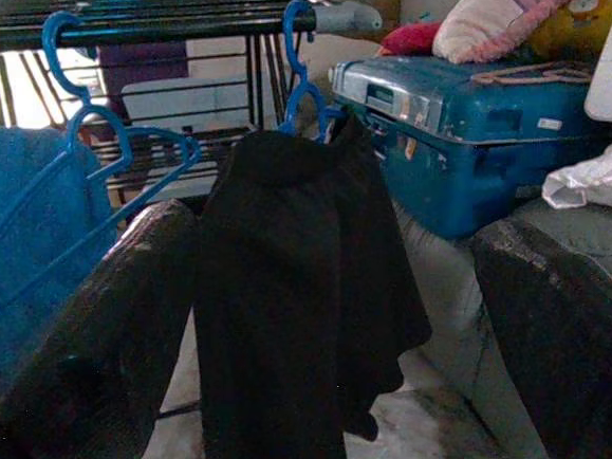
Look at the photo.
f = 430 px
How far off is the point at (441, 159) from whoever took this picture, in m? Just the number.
0.744
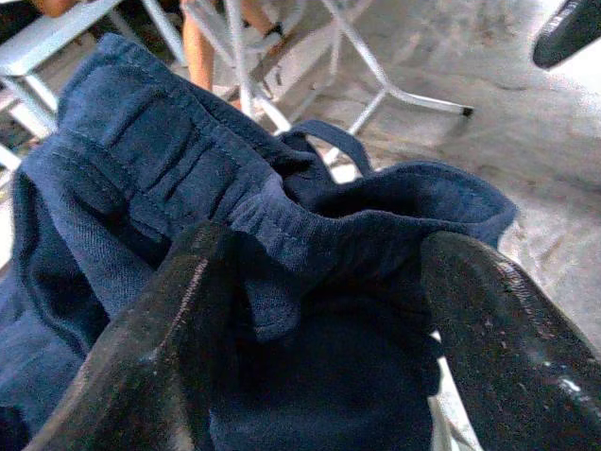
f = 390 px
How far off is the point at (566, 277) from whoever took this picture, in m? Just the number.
0.754
